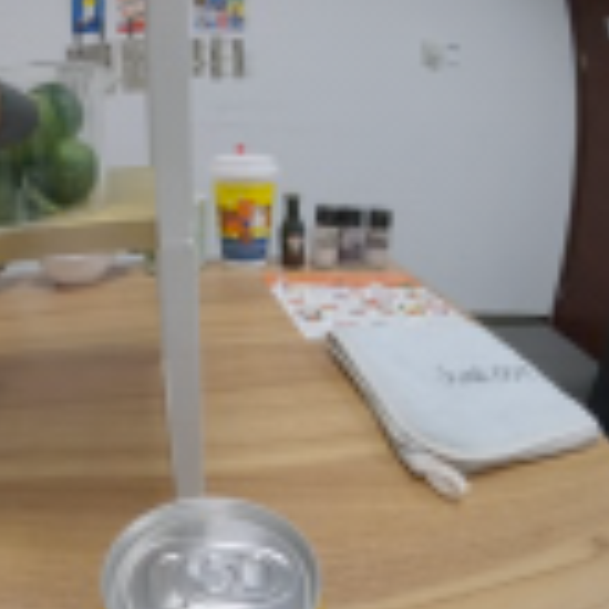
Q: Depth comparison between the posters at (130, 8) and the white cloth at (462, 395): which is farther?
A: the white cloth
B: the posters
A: B
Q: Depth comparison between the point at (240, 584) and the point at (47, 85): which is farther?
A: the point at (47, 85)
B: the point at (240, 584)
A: A
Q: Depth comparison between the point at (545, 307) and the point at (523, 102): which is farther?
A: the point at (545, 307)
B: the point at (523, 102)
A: A
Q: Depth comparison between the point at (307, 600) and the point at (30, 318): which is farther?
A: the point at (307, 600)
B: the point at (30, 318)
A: B
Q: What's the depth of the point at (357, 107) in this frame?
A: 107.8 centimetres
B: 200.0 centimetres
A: B
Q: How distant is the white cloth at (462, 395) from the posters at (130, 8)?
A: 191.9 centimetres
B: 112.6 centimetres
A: A
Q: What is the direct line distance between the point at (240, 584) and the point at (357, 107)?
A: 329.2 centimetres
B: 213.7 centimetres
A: B
